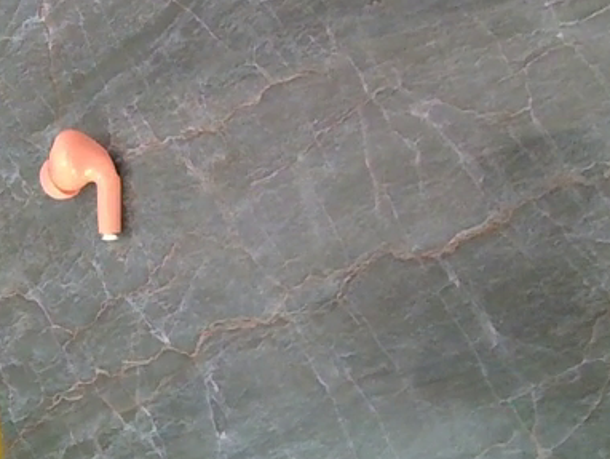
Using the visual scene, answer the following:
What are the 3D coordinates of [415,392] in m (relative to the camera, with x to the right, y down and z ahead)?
(0.027, 0.040, 0.156)

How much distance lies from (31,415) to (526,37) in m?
0.180

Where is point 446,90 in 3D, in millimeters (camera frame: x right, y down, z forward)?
(34, -33, 148)

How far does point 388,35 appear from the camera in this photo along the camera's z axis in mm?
151

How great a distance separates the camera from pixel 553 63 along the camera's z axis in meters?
0.139

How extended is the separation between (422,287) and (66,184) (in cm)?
10.2

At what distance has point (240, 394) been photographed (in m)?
0.173

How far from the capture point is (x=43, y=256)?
0.192 metres

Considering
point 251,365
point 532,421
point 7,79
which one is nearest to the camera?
point 532,421

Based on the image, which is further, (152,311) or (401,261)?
(152,311)

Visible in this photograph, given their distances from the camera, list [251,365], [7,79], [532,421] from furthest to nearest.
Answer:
[7,79]
[251,365]
[532,421]

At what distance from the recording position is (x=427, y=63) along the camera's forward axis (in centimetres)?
14.9

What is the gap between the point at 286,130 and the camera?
0.533 feet

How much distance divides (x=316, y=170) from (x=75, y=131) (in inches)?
2.74

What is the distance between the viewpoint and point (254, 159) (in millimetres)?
166

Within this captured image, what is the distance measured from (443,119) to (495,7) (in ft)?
0.094

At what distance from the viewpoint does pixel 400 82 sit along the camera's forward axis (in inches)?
5.96

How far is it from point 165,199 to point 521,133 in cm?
9.7

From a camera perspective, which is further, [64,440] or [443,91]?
[64,440]

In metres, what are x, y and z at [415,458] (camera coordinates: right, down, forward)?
(0.027, 0.056, 0.157)

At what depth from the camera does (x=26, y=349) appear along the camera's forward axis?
19.7 centimetres
